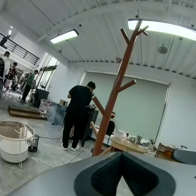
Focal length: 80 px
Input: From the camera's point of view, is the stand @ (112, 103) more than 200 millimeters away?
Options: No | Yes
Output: Yes
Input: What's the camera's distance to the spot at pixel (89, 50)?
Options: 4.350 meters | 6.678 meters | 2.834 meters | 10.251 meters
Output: 2.834 meters
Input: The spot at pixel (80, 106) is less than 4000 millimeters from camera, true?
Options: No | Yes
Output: Yes
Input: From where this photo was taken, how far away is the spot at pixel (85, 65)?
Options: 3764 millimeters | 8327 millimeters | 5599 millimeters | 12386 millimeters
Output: 3764 millimeters
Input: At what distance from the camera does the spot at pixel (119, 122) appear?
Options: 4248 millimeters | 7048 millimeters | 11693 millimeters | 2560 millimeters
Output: 2560 millimeters
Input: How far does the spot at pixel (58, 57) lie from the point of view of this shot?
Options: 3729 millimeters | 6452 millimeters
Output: 3729 millimeters
